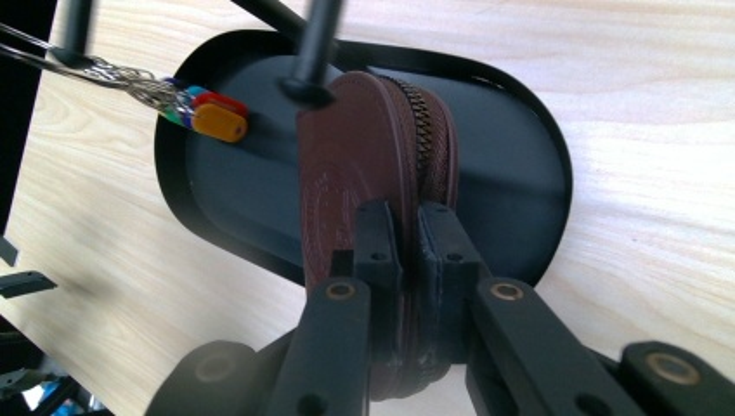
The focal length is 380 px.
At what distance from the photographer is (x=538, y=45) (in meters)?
0.21

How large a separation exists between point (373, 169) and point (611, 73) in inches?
6.14

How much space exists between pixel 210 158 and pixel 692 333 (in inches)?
12.86

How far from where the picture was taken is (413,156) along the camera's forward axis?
10.9 centimetres

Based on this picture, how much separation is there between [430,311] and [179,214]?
0.26 meters

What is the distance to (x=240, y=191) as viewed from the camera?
0.965 feet

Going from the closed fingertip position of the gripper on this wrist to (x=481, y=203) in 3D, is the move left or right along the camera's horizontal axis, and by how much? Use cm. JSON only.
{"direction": "right", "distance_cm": 5.7}

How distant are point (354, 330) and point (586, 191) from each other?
0.18m

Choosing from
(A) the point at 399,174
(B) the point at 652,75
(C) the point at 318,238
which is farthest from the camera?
(B) the point at 652,75

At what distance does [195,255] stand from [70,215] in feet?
0.61

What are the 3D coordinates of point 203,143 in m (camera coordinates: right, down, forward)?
(-0.135, -0.053, 0.311)

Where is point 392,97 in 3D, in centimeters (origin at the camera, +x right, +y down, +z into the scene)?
(0.8, -3.3, 11.4)

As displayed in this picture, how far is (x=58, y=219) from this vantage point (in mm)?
399

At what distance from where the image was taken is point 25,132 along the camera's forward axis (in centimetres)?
44.7

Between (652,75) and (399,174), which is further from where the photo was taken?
(652,75)

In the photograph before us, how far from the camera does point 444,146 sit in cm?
11.9

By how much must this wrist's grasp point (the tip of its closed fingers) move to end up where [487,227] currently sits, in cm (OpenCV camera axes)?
(6.0, 0.5, 10.3)

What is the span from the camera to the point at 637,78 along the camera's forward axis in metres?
0.19

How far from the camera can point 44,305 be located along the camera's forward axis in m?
0.41

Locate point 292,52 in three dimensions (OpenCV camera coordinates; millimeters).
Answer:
(-54, -112, 273)

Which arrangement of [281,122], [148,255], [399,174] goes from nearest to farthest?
[399,174], [281,122], [148,255]

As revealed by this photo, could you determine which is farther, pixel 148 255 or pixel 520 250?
pixel 148 255

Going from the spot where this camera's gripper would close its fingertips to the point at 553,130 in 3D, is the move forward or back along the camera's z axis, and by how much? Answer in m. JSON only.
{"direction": "forward", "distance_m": 0.075}

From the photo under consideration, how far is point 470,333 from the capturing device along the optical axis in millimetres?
77

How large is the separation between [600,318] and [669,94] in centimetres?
11.7

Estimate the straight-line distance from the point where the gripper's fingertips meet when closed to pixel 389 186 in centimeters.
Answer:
1.3

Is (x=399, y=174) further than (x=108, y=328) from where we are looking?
No
